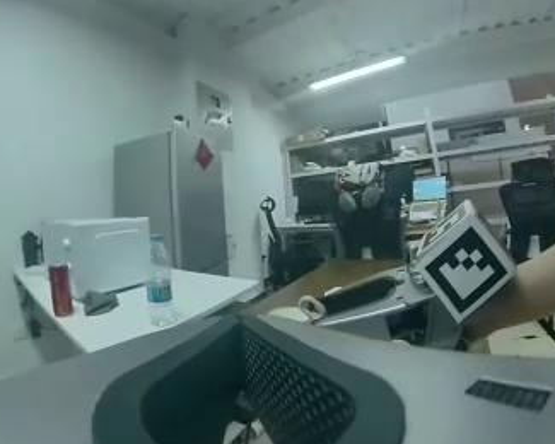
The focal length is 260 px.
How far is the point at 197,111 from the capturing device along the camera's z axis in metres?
2.052

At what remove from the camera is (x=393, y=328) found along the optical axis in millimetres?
242

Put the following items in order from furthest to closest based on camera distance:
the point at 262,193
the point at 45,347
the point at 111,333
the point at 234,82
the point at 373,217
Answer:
the point at 262,193
the point at 234,82
the point at 373,217
the point at 45,347
the point at 111,333

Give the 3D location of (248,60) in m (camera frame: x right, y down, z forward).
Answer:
(-0.339, -2.122, 2.955)

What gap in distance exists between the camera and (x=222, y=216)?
175.7cm

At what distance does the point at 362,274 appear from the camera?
3.542 ft

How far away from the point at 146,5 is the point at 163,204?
6.478ft

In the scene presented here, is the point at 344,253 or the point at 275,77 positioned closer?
the point at 344,253

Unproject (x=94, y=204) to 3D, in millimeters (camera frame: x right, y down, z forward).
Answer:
(-1176, -85, 1414)

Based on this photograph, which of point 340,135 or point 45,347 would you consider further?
point 340,135

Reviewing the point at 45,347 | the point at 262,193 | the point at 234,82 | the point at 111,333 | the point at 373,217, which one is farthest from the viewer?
the point at 262,193

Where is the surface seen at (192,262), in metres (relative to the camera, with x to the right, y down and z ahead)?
(-0.482, 0.239, 1.424)

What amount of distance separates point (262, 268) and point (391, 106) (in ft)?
9.857

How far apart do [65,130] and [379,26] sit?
10.931 ft

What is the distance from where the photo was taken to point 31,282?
81.1 centimetres

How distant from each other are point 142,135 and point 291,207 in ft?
8.186

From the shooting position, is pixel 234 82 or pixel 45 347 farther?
pixel 234 82

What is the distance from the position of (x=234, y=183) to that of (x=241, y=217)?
37.0cm

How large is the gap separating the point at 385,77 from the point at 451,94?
3.321 feet

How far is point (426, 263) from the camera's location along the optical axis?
8.23 inches

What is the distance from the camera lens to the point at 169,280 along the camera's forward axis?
0.609 m

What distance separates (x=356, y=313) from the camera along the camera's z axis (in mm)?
264

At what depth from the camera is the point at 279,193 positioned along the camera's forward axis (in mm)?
3570
